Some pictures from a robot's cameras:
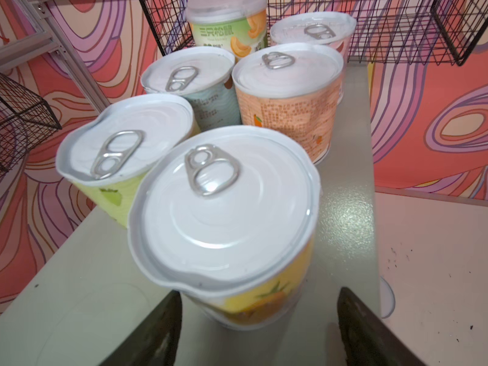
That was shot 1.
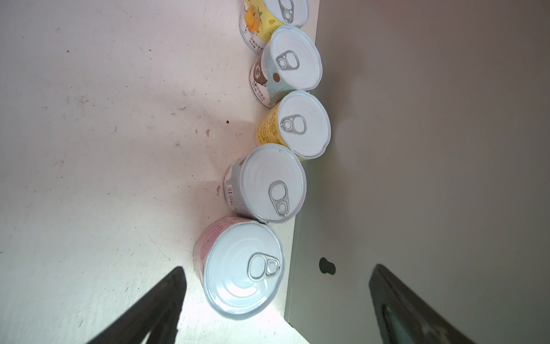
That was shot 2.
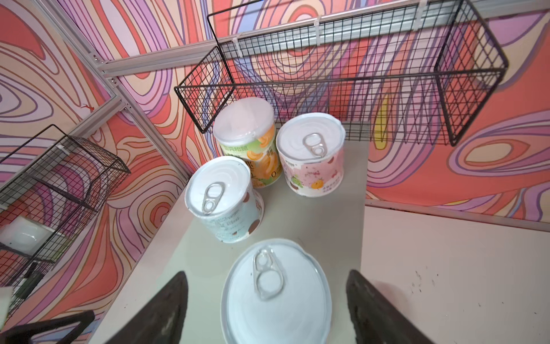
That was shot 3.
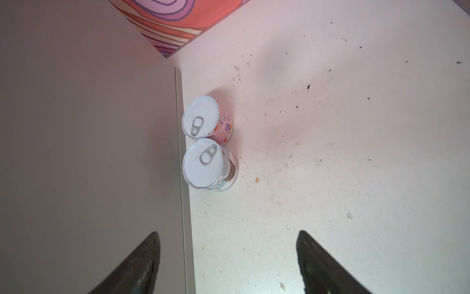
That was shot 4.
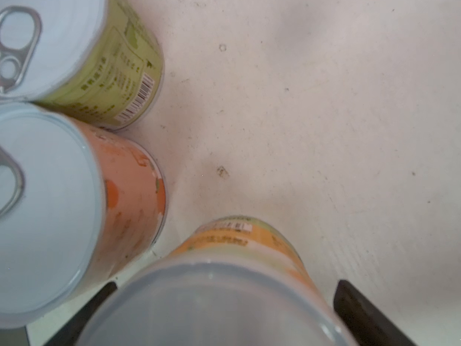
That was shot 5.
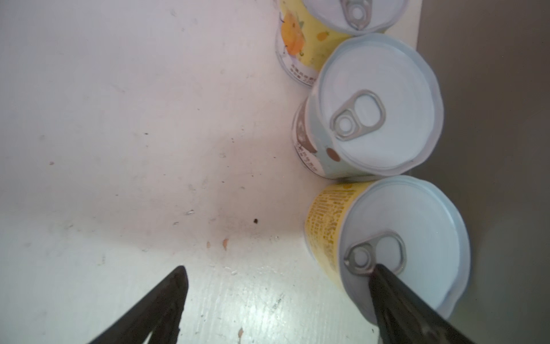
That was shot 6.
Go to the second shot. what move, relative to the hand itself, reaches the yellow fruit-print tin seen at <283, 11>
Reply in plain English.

Estimate: 1.1 centimeters to the right, 14.1 centimeters up and 22.2 centimeters forward.

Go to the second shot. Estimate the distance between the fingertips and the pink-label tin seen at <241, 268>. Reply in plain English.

8.2 centimeters.

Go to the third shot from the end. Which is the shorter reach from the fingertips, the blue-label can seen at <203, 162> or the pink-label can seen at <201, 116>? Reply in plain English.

The blue-label can.

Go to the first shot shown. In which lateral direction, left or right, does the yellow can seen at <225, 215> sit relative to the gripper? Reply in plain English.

For the yellow can seen at <225, 215>, it's left.

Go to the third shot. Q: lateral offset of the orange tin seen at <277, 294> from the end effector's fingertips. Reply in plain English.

Close to 1.0 centimeters to the right.

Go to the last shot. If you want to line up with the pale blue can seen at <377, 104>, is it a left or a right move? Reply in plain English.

Right, judging by the image.

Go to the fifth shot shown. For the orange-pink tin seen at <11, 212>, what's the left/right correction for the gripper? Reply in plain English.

Looks like 7.9 centimeters to the left.

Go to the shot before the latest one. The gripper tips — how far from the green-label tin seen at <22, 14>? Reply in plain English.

That's about 13.1 centimeters.

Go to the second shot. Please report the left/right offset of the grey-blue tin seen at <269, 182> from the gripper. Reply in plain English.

Roughly 0.5 centimeters to the left.

